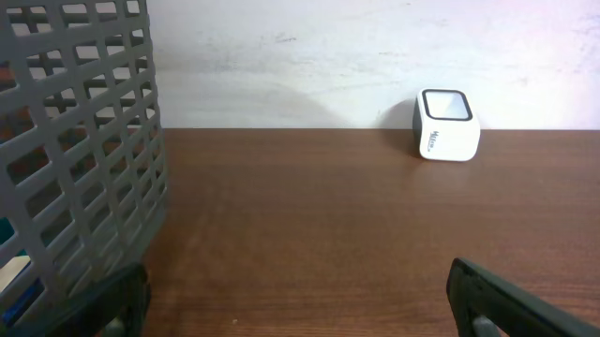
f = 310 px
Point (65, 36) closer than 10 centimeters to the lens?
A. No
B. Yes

A

